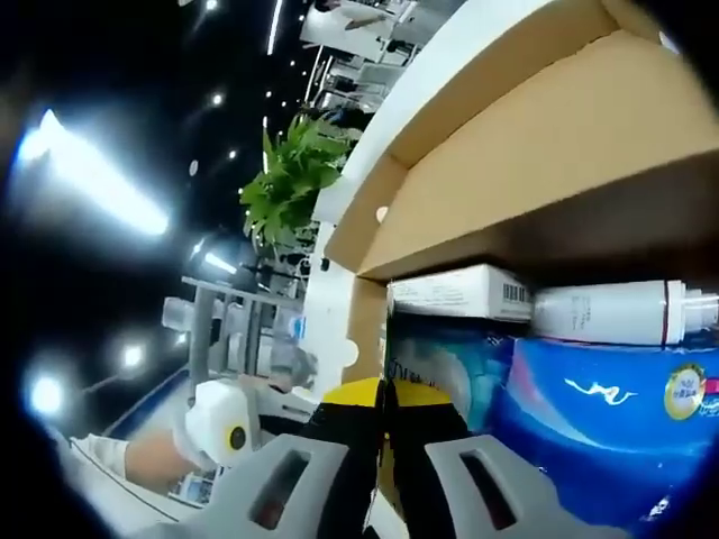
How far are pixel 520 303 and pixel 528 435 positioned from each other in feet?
0.233

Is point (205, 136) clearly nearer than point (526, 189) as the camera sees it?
No

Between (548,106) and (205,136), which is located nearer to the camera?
(548,106)

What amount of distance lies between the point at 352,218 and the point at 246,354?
2.457 metres

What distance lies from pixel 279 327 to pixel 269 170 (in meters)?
2.032

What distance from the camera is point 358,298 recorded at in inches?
8.67

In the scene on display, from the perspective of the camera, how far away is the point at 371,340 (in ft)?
0.707

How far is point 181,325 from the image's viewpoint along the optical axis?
169.0 cm

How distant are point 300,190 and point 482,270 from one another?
1.598ft

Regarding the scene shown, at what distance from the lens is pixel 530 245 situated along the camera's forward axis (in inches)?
3.38

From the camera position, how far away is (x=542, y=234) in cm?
7.5

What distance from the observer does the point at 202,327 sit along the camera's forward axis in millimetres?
1862

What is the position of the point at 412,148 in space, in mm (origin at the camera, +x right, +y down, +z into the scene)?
(40, -143, 240)

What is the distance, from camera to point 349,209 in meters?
0.239

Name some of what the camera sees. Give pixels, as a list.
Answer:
- blue pack (584, 404)
- bottle (608, 312)

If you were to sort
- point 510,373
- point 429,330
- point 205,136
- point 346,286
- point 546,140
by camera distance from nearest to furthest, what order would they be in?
point 546,140
point 510,373
point 429,330
point 346,286
point 205,136

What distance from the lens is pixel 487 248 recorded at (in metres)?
0.103

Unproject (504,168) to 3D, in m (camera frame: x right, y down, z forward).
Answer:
(0.058, -0.048, 0.090)
